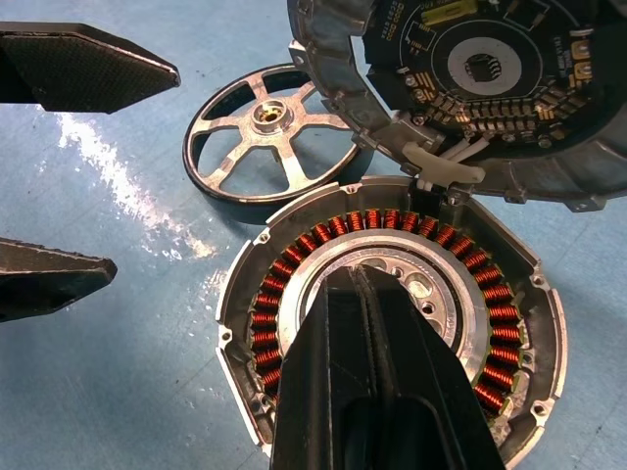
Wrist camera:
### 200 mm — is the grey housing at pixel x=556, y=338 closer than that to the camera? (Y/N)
Y

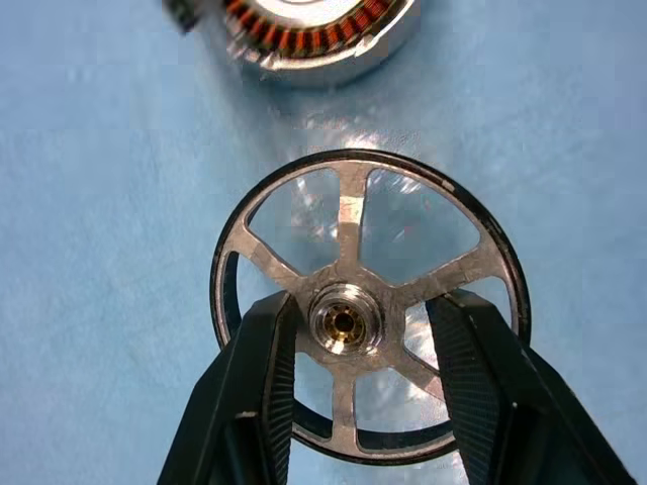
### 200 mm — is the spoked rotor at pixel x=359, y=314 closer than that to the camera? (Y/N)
Y

